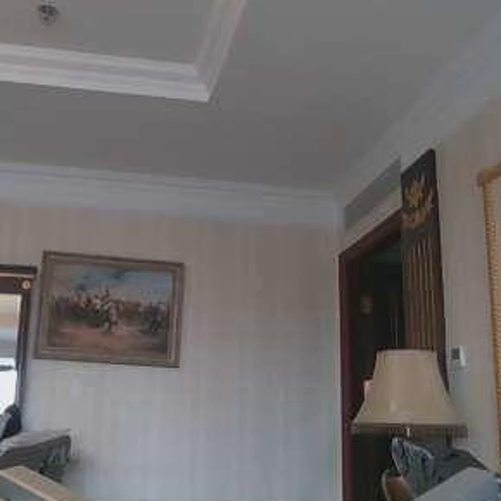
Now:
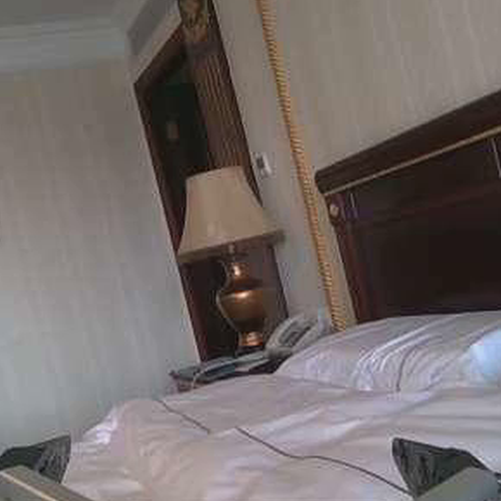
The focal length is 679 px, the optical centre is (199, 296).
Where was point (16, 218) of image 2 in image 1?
[200, 351]
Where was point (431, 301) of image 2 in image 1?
out of view
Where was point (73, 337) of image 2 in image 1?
[222, 478]
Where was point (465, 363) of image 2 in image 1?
out of view
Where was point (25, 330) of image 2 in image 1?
[179, 458]
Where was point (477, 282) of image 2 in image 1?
out of view
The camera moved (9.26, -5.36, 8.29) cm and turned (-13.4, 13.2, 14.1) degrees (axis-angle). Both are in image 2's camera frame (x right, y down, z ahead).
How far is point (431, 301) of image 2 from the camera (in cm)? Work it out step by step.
Match in image 1: out of view, so can't triangulate
Estimated depth ≈ 197.8 cm
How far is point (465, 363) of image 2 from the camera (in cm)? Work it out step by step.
Match in image 1: out of view, so can't triangulate
Estimated depth ≈ 136.4 cm
